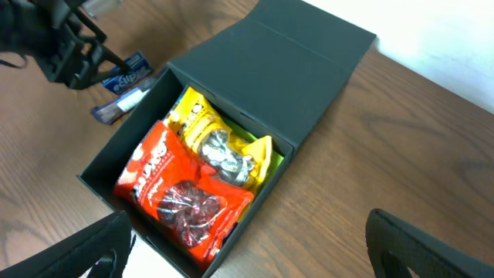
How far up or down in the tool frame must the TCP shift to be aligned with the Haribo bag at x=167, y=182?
down 9.8 centimeters
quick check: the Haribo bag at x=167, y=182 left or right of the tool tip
left
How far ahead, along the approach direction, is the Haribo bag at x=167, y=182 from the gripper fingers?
17.2 centimeters
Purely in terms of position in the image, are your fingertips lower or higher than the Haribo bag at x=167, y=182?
lower
